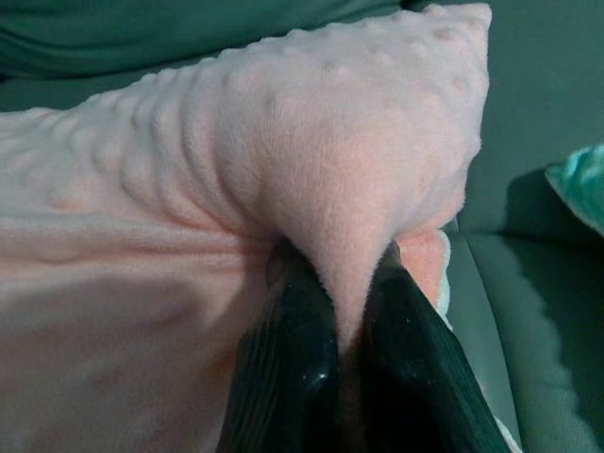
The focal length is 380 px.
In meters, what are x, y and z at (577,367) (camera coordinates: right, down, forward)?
(0.164, 0.086, 0.227)

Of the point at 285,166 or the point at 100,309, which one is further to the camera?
the point at 100,309

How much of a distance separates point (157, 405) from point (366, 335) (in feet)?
0.186

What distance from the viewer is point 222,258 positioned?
0.343ft

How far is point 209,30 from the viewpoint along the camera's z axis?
1.348 ft

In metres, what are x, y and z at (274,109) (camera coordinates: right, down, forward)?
(-0.006, -0.024, 0.082)

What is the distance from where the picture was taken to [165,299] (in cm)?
10.2

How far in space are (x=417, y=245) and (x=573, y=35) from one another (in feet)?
1.176

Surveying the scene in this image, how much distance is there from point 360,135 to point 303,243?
0.024m

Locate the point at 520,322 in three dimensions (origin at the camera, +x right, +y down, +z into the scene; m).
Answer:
(0.144, 0.065, 0.250)

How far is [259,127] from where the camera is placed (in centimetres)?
8.3

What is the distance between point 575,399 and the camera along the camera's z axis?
8.65 inches

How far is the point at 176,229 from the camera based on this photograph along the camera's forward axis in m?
0.104

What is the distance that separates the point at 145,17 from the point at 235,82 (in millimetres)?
384

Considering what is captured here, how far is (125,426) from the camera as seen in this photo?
8.8cm

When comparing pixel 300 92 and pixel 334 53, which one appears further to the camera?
pixel 334 53

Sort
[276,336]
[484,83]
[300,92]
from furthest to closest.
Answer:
[484,83], [300,92], [276,336]

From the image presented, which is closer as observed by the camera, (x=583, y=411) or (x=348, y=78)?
(x=348, y=78)

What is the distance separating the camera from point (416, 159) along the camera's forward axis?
8.4cm

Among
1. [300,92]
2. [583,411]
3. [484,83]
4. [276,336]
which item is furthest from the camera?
[583,411]

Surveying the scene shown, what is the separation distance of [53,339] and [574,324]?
27.5cm

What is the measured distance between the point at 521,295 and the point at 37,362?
0.270 m

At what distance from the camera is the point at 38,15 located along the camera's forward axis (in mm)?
398
